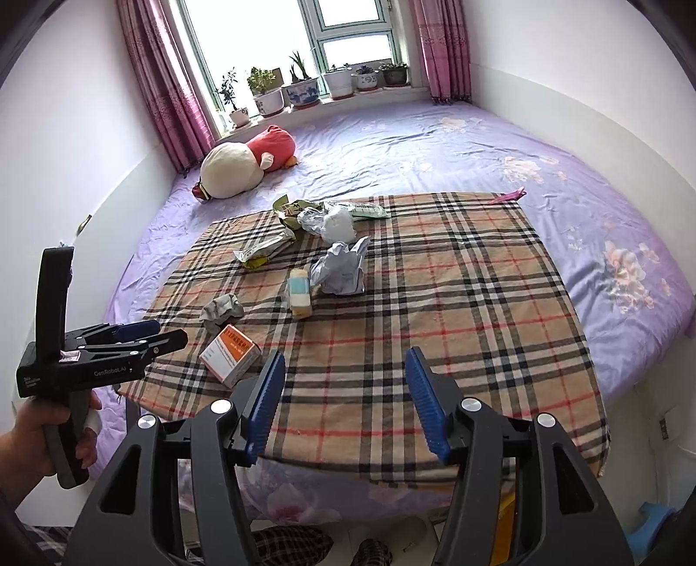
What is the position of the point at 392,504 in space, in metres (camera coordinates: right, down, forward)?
(0.075, 0.367, 0.335)

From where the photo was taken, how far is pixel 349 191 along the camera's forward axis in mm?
921

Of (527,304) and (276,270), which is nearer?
(527,304)

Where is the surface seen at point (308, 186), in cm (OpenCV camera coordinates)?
(-15.6, -40.1, 101.8)

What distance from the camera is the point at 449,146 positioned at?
1.055 metres

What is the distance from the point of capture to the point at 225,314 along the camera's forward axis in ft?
0.920

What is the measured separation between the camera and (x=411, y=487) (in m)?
0.160

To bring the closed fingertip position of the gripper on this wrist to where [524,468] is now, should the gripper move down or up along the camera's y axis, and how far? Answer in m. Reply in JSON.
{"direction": "down", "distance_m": 0.020}

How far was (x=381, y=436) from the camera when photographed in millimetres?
176

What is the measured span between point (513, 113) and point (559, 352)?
5.177ft

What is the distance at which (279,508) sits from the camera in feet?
1.146

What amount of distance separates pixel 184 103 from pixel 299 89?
0.752m

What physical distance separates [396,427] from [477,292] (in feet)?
0.501

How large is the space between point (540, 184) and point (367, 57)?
1504 mm

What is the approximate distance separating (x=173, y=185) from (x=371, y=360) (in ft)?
5.811

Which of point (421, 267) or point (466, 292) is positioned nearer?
point (466, 292)

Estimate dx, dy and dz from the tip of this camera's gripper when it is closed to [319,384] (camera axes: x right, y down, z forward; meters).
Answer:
(-0.025, 0.047, 0.088)

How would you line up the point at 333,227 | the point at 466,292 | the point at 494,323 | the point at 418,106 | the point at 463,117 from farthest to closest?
1. the point at 418,106
2. the point at 463,117
3. the point at 333,227
4. the point at 466,292
5. the point at 494,323

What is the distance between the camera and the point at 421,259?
0.297m

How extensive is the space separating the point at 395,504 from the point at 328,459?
1.002 feet

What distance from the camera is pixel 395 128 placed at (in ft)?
4.211

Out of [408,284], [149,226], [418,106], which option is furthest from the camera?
[418,106]

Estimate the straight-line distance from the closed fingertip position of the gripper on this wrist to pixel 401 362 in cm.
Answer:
10.2

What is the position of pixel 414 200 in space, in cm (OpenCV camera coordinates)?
(10.4, -13.3, 39.2)

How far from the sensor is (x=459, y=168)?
35.95 inches

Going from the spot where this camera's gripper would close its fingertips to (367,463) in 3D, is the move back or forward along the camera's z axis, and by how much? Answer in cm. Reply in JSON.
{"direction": "forward", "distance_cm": 3.3}

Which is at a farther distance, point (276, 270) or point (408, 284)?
point (276, 270)
